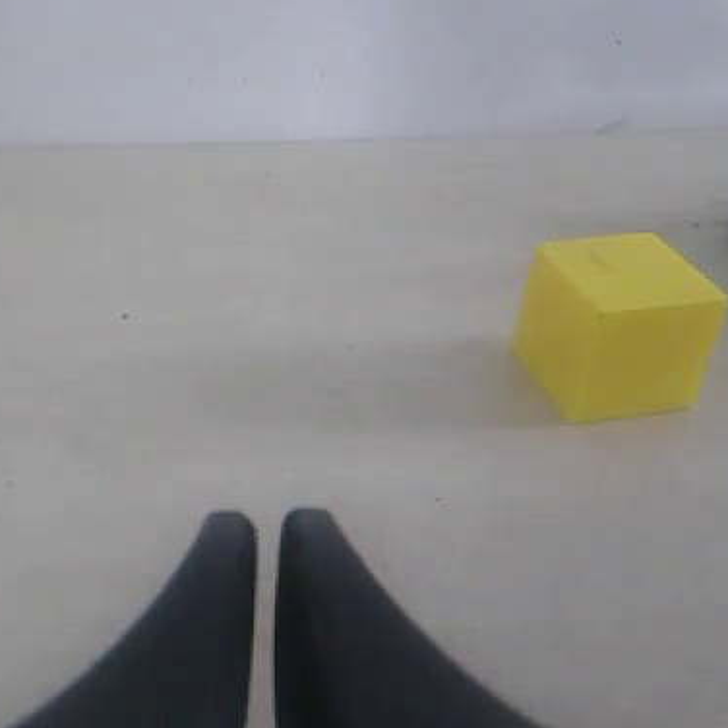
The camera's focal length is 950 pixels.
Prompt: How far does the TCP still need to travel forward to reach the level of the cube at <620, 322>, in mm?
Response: 275 millimetres ahead.

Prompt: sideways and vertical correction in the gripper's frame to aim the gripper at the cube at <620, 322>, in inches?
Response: The gripper should go 5.5 inches right and 2.1 inches down.

